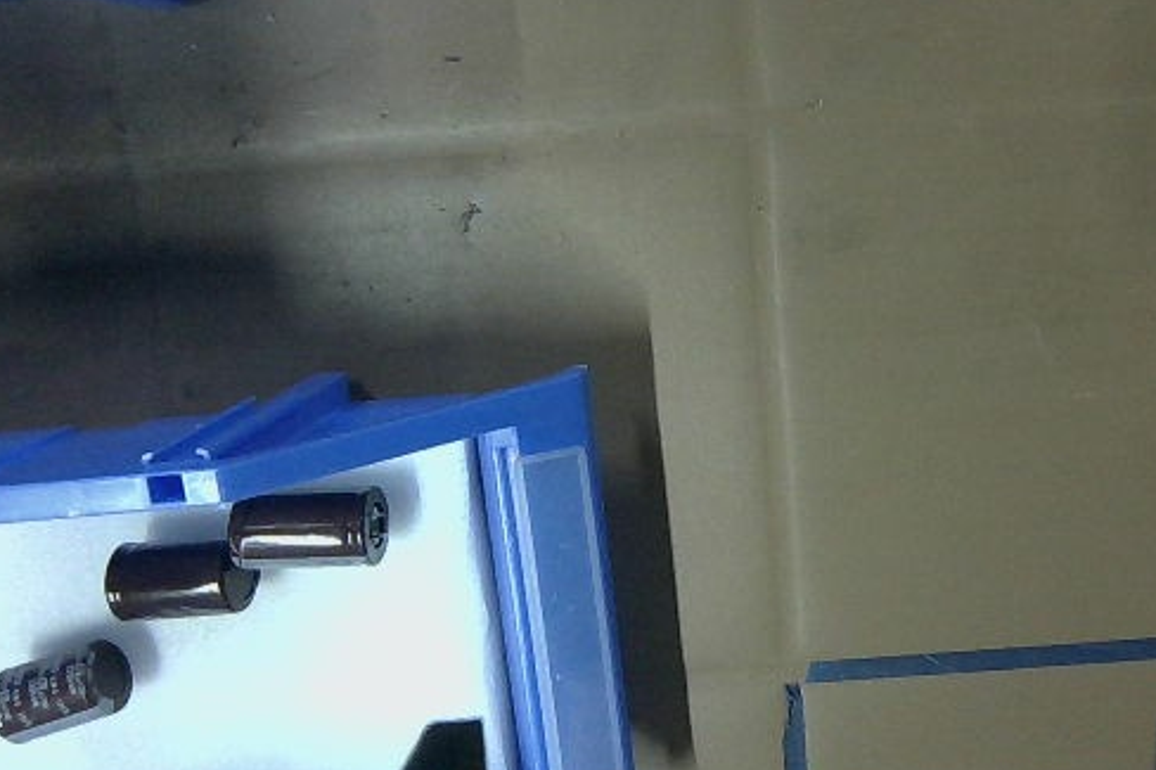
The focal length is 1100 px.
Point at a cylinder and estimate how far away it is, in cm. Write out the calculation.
Position in the image: (48, 695)
Opposite edges: (48, 658), (70, 726)
Size in pixels = sqrt((70 - 48)^2 + (726 - 658)^2) = 71 px
Physical size: about 2.8 cm
Distance = focal length * physical size / size in pixels = 1100 * 2.8 / 71 = 43.4 cm
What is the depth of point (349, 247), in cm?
44.1
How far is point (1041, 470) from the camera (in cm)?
45.9
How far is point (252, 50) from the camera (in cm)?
42.6
